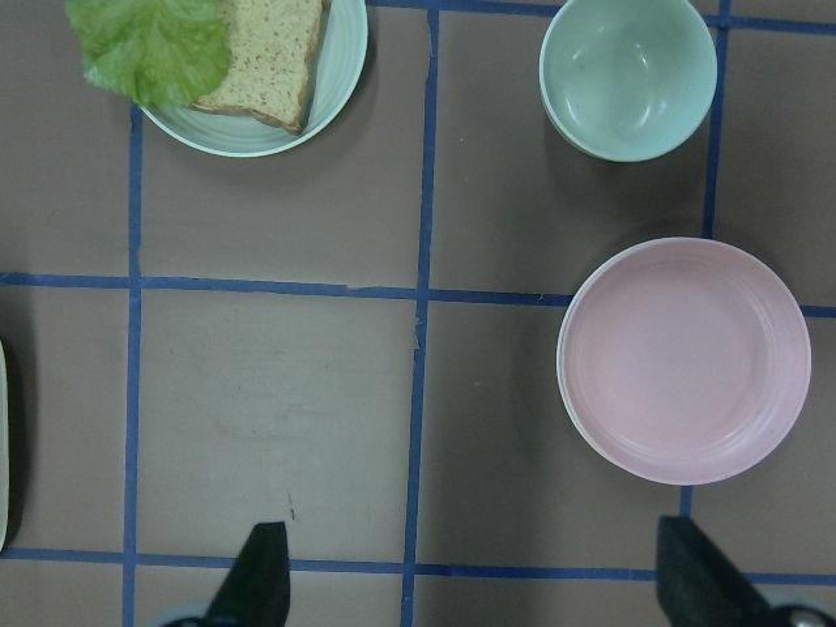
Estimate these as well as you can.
**Question:** How far must you still advance to be level with the pink plate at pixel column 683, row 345?
**Answer:** 357 mm forward.

**Question:** Tell me whether the pink plate sits left of the fingers.
**Answer:** no

